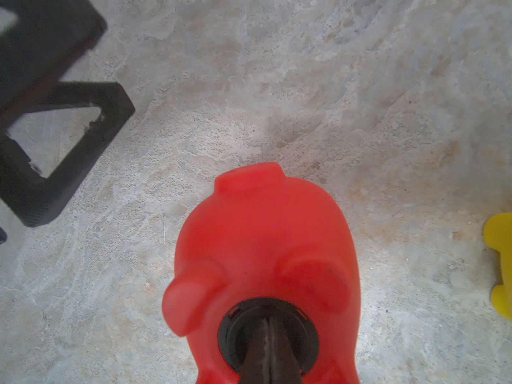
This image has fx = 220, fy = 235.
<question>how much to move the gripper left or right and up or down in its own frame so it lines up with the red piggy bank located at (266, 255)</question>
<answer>1 mm to the left, then 30 mm up</answer>
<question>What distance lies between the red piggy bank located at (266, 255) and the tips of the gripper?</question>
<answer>31 mm</answer>
